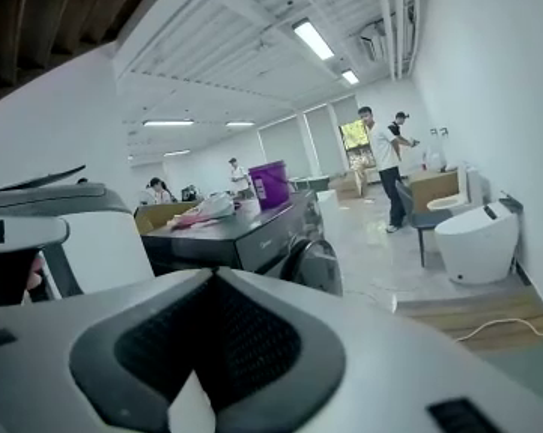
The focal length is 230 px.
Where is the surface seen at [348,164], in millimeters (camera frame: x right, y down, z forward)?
(1649, -1042, 4767)

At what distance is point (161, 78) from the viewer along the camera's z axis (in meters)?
2.420

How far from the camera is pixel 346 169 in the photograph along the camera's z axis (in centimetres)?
478.2

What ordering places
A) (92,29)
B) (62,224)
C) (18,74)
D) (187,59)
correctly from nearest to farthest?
(62,224), (18,74), (92,29), (187,59)

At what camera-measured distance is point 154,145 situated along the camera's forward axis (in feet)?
13.525

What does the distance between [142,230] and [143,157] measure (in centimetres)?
355.3

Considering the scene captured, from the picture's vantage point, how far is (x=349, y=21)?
2359 mm

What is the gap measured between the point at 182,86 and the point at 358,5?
2690 millimetres

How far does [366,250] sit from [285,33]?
2688mm

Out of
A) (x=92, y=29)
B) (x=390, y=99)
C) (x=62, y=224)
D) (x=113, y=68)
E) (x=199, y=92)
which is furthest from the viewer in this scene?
(x=390, y=99)

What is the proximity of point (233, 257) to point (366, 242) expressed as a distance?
275.0 cm

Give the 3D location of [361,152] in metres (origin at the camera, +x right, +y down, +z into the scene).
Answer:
(1.931, -1.263, 4.646)

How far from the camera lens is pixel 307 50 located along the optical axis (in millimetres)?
2604

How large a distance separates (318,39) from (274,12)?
0.583 metres

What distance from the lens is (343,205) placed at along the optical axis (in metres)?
4.928

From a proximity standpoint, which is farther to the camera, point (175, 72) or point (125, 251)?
point (175, 72)

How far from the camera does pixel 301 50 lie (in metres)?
2.538

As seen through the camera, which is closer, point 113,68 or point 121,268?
point 121,268

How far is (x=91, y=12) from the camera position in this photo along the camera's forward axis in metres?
0.730

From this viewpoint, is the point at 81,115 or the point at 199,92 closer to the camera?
the point at 81,115

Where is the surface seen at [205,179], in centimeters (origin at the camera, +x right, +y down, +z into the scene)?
(-144.4, -78.6, 481.4)

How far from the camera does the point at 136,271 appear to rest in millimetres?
475

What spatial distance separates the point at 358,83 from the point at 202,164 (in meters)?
3.814
